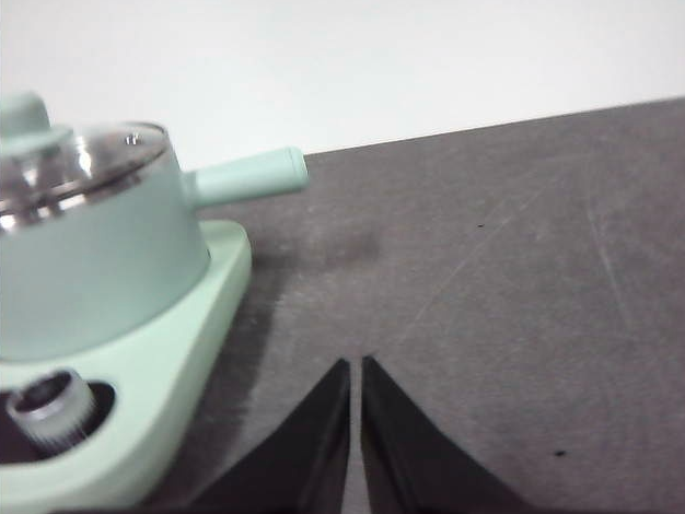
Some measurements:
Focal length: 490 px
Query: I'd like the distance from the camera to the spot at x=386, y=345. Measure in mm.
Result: 334
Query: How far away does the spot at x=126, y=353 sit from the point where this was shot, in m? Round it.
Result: 0.28
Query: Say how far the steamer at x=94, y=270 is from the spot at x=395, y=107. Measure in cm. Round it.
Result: 51
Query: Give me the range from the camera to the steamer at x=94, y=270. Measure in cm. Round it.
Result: 28
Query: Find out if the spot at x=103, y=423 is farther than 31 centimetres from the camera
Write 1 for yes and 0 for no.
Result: 0
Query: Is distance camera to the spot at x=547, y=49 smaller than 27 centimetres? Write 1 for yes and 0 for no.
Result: 0
